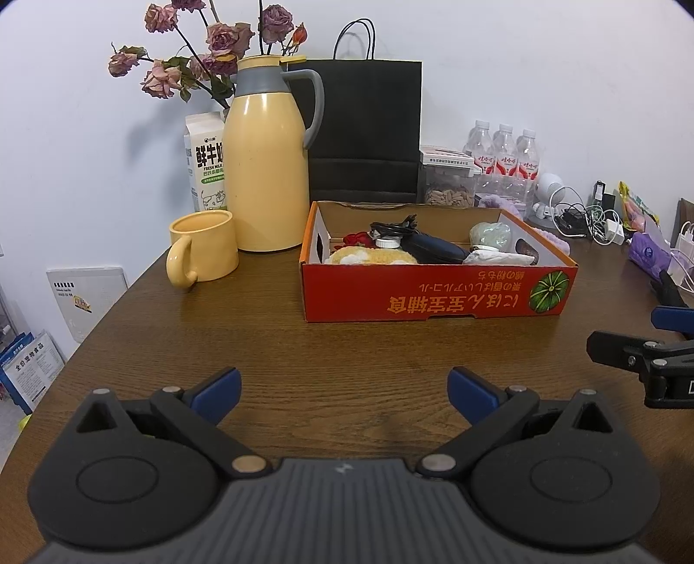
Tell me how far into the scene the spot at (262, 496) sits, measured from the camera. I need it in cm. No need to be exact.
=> 5 cm.
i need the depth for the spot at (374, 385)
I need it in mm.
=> 268 mm.
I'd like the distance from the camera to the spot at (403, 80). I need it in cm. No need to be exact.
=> 49 cm.
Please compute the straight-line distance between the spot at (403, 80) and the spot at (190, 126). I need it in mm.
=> 396 mm.
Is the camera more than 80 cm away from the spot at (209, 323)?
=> No.
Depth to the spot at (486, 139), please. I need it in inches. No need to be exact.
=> 24 in.
